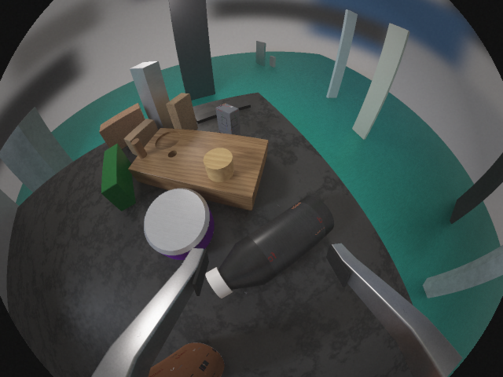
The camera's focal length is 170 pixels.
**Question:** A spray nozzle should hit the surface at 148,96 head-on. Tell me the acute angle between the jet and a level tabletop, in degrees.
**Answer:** 1°

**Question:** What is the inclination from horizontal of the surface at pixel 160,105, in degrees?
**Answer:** 90°

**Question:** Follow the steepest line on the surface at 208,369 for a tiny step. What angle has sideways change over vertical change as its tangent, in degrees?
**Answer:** 0°

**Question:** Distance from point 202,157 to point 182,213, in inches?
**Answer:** 3 in

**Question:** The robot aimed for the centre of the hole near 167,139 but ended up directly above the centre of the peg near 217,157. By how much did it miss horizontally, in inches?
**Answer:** 5 in

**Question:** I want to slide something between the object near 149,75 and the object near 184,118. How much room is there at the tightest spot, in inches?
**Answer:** 1 in

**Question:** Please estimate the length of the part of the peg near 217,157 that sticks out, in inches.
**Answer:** 1 in

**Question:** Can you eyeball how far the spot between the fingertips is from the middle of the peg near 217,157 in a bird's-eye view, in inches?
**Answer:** 5 in

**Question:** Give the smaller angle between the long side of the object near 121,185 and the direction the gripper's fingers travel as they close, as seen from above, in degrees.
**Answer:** 59°

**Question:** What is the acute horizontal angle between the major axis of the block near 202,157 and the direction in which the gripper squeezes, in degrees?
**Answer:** 15°

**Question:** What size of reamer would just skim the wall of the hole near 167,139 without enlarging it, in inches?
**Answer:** 2 in

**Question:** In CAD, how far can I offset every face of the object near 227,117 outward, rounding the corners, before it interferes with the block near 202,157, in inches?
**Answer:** 1 in

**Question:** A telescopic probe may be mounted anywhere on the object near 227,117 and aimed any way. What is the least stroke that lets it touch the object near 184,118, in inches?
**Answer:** 2 in

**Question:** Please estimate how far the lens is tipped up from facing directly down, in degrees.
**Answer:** 34°

